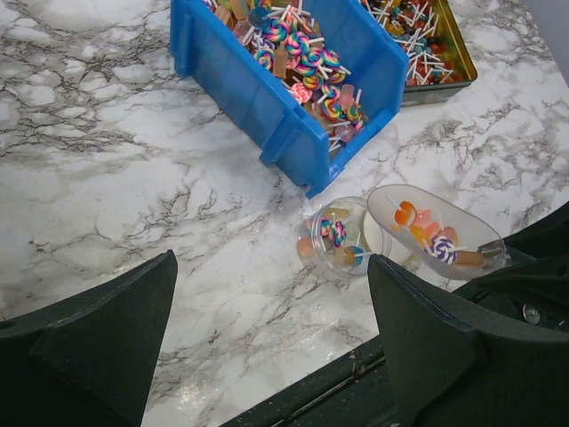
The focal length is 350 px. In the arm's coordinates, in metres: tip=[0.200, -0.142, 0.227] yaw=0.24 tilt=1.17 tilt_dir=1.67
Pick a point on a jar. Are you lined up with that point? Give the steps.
Jar: pixel (340, 236)
Going straight down, the gripper lands at: (211, 293)
Gap right in the image ~ 0.134 m
Gap up in the image ~ 0.063 m
Image right, in the arm's axes = (cos(yaw), sin(yaw)) = (cos(0.24), sin(0.24)) = (0.971, 0.238)
Image up, in the arm's axes = (-sin(yaw), cos(yaw)) = (-0.238, 0.971)
Move = gap right * image right + gap up * image up = 0.134 * (0.971, 0.238) + 0.063 * (-0.238, 0.971) = (0.115, 0.093) m
Target = tip + move = (0.200, -0.142) + (0.115, 0.093) = (0.315, -0.049) m
Distance to move = sqrt(0.115**2 + 0.093**2) = 0.148 m
Lined up (within 0.02 m)? 0.148 >= 0.02, so no
